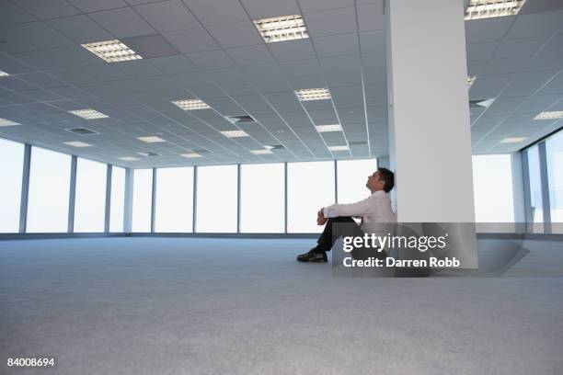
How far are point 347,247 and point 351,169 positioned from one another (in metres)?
12.3

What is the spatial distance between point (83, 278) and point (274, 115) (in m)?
7.15

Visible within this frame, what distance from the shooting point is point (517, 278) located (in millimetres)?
3033

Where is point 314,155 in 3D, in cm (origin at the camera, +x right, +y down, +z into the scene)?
(126, -122, 1477)

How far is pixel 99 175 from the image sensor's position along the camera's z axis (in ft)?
54.2

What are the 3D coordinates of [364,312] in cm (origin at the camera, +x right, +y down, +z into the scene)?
(39, 58, 178)

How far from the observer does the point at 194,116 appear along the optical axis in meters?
9.73

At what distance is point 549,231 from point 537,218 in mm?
1009

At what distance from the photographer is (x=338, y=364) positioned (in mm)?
1095

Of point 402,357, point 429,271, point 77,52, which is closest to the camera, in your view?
point 402,357

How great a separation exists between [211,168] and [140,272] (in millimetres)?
13997

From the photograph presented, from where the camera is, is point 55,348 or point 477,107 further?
point 477,107

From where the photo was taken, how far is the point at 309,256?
4.41m

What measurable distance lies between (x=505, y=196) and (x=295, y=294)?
15091 millimetres

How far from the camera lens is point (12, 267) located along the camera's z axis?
3.79 m

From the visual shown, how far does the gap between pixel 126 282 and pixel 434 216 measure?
2533 mm

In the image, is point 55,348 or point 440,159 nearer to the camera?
point 55,348

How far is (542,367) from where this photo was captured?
106 centimetres

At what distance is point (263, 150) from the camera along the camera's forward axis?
45.5 ft

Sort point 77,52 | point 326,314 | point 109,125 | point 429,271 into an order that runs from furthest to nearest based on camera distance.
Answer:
point 109,125
point 77,52
point 429,271
point 326,314

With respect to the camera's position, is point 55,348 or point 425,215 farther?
point 425,215

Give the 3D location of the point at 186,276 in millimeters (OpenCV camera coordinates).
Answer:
(-793, 739, 3189)

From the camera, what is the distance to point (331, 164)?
15859 mm
